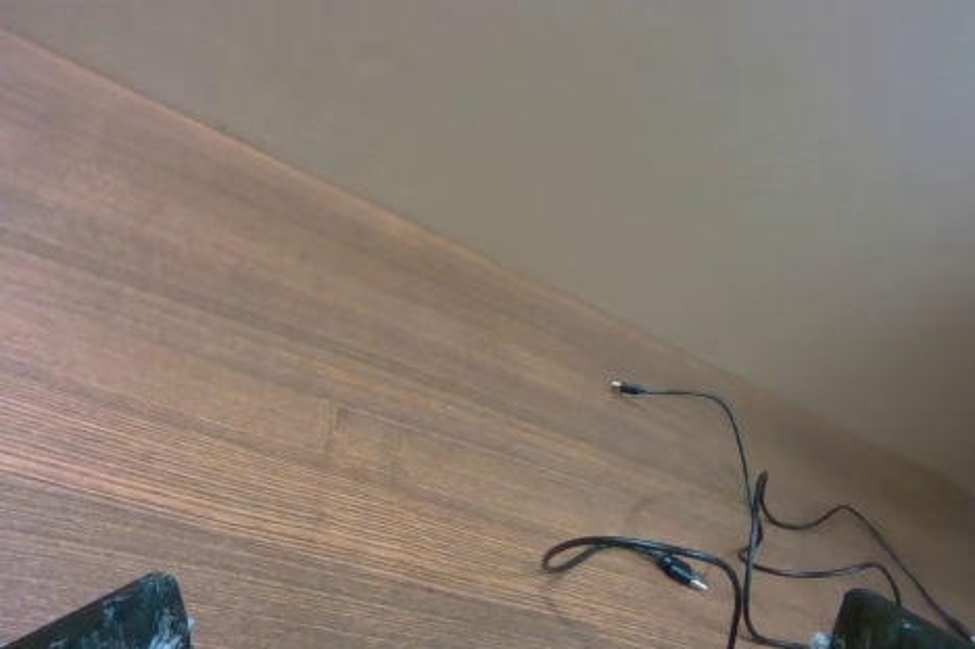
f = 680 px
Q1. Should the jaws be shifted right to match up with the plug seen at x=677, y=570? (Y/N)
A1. Y

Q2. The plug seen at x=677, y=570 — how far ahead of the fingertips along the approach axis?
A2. About 25.5 cm.

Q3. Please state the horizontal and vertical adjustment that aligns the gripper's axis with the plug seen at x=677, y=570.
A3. 9.9 cm right / 22.1 cm down.

